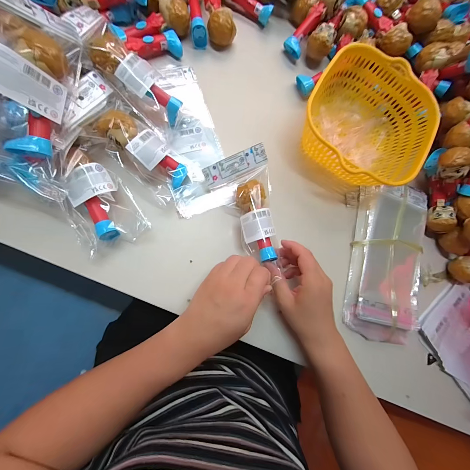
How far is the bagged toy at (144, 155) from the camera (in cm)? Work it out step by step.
Endpoints: (105, 112), (185, 190)
True span: about 15.3 cm
Span in pixels = sqrt((185 - 105)^2 + (190 - 112)^2) = 112 px
Focal length: about 230 px
Distance from the camera = focal length * true span / span in pixels = 230 * 15.3 / 112 = 31.4 cm
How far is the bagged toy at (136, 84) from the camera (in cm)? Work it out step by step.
Endpoints: (91, 41), (179, 112)
True span: about 15.8 cm
Span in pixels = sqrt((179 - 91)^2 + (112 - 41)^2) = 113 px
Distance from the camera = focal length * true span / span in pixels = 230 * 15.8 / 113 = 32.2 cm
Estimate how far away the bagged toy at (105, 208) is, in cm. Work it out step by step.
Endpoints: (73, 146), (133, 242)
True span: about 14.4 cm
Span in pixels = sqrt((133 - 73)^2 + (242 - 146)^2) = 113 px
Distance from the camera = focal length * true span / span in pixels = 230 * 14.4 / 113 = 29.3 cm
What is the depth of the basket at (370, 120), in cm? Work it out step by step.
Endpoints: (359, 42), (359, 187)
True span: about 23.7 cm
Span in pixels = 187 - 42 = 145 px
Distance from the camera = focal length * true span / span in pixels = 230 * 23.7 / 145 = 37.6 cm
